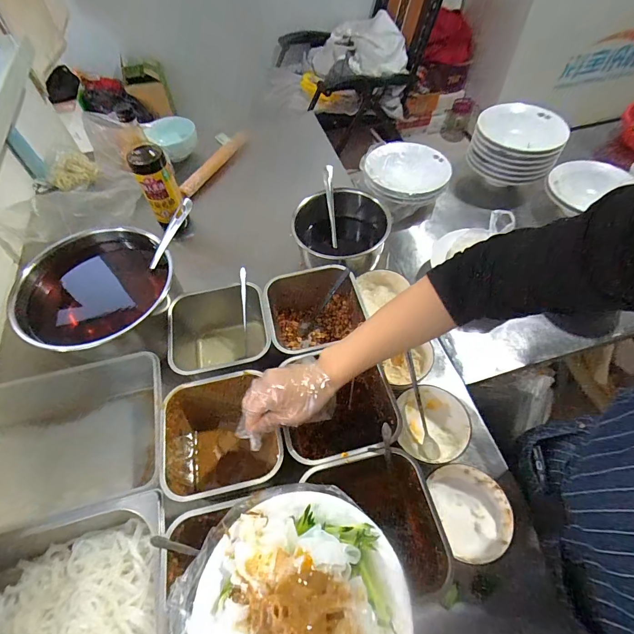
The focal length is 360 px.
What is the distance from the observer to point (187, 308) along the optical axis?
0.66 metres

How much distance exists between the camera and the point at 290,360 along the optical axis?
54.3 cm

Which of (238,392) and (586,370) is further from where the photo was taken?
(586,370)

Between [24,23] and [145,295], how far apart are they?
137.4cm

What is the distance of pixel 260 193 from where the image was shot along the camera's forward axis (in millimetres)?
1056

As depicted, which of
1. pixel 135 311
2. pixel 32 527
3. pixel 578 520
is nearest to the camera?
pixel 578 520

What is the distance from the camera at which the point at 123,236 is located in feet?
2.16

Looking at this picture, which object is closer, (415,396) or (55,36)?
(415,396)

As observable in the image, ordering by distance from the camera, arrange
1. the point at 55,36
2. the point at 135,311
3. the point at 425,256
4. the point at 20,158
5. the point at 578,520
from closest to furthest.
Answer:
the point at 578,520 < the point at 135,311 < the point at 425,256 < the point at 20,158 < the point at 55,36

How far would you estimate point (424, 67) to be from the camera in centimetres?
205.4

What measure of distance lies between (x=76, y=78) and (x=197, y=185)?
5.289ft

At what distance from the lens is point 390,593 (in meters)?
0.33

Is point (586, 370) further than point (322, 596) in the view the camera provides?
Yes

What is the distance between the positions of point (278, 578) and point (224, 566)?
74 mm

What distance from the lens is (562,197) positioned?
2.731 ft

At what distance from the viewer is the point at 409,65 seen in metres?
1.94

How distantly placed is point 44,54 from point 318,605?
1935 mm

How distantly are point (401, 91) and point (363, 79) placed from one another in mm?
221

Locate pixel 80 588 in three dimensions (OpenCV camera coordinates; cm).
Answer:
(-28.5, 32.7, 43.9)

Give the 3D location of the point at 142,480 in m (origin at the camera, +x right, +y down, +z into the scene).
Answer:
(-0.273, 0.254, 0.568)

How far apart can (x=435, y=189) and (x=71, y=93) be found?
2.01 metres

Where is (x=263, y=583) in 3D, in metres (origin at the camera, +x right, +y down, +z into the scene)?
(-0.045, 0.226, 0.309)

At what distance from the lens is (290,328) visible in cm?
69.8
